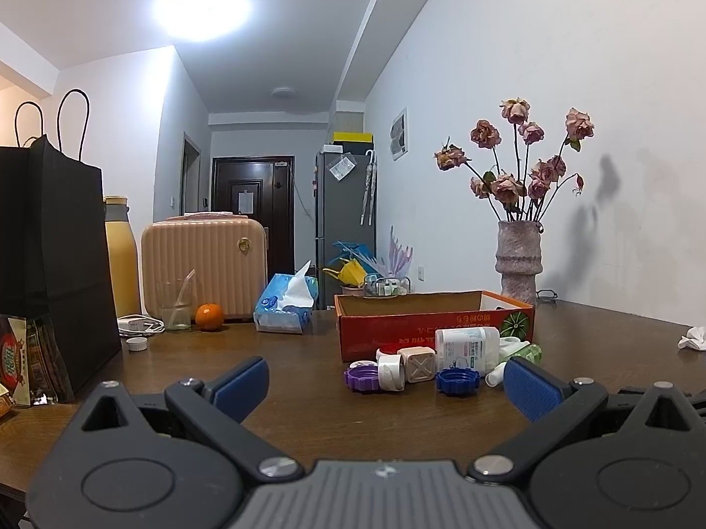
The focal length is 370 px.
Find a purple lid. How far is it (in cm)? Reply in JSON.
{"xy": [363, 376], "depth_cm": 43.6}
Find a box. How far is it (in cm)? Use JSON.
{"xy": [368, 323], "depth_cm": 54.7}
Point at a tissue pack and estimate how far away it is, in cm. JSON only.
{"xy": [280, 312], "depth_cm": 69.3}
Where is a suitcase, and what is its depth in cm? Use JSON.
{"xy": [223, 248], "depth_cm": 77.5}
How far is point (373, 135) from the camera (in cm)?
355.2
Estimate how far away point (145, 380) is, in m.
0.415
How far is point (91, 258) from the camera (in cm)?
44.2
